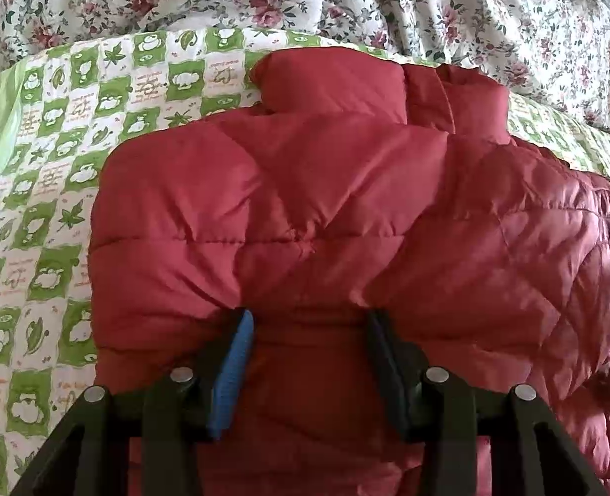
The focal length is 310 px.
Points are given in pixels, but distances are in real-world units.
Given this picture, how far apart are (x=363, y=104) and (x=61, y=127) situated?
30.8cm

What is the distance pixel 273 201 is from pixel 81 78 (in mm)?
308

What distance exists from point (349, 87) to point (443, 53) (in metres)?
0.212

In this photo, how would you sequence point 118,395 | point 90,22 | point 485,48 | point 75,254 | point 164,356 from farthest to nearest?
point 485,48 > point 90,22 > point 75,254 > point 164,356 > point 118,395

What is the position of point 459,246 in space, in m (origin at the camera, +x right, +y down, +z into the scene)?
(0.062, 0.000, 0.112)

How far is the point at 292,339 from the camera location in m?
0.111

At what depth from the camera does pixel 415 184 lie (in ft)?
0.397

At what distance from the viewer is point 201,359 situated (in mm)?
83

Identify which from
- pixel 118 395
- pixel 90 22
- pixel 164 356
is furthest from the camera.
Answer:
pixel 90 22

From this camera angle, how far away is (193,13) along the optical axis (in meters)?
0.234

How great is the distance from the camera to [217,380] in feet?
0.248

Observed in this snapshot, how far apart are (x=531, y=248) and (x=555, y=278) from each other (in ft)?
0.064

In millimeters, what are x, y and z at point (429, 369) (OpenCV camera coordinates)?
(35, 35, 77)

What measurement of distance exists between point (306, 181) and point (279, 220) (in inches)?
0.71

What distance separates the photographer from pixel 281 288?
11.2 centimetres

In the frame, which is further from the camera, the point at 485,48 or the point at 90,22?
the point at 485,48

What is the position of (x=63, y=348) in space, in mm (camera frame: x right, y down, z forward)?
(-150, 64, 139)

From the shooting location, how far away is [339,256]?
0.370ft

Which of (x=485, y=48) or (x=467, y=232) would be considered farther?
(x=485, y=48)

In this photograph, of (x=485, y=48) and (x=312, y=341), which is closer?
(x=312, y=341)

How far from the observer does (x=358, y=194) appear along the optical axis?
0.378ft

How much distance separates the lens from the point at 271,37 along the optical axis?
258 millimetres

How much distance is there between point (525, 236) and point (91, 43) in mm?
415
